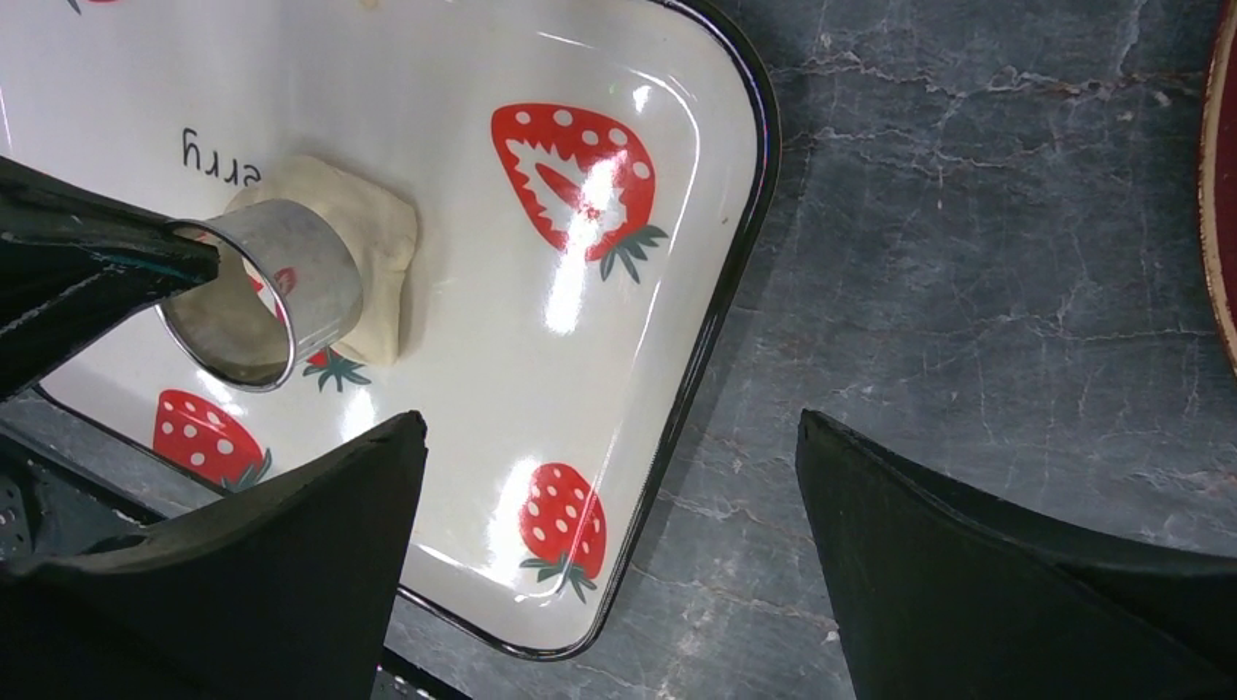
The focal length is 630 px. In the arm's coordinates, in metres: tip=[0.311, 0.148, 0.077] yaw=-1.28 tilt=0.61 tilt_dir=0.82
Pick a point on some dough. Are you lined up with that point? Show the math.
Dough: pixel (371, 218)
Where the gripper would land, going straight down: (681, 335)
Offset right in the image ≈ -0.115 m
Offset up in the image ≈ 0.033 m
Image right, in the arm's axes = (cos(yaw), sin(yaw)) = (cos(-1.28), sin(-1.28)) = (0.287, -0.958)
Image up, in the arm's axes = (-sin(yaw), cos(yaw)) = (0.958, 0.287)
Move = offset right * image right + offset up * image up = -0.115 * (0.287, -0.958) + 0.033 * (0.958, 0.287) = (-0.001, 0.120) m
New position = tip + move = (0.311, 0.148) + (-0.001, 0.120) = (0.310, 0.268) m
Distance to move = sqrt((-0.001)^2 + 0.120^2) = 0.120 m
Lined up (within 0.02 m)? 0.120 >= 0.02, so no
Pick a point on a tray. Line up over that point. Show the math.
Tray: pixel (512, 108)
Where the gripper would land, going straight down: (681, 335)
Offset right in the image ≈ -0.057 m
Offset up in the image ≈ 0.070 m
Image right, in the arm's axes = (cos(yaw), sin(yaw)) = (cos(-1.28), sin(-1.28)) = (0.287, -0.958)
Image up, in the arm's axes = (-sin(yaw), cos(yaw)) = (0.958, 0.287)
Move = offset right * image right + offset up * image up = -0.057 * (0.287, -0.958) + 0.070 * (0.958, 0.287) = (0.051, 0.075) m
New position = tip + move = (0.311, 0.148) + (0.051, 0.075) = (0.362, 0.223) m
Distance to move = sqrt(0.051^2 + 0.075^2) = 0.091 m
Already lined up (within 0.02 m)? 0.091 >= 0.02, so no
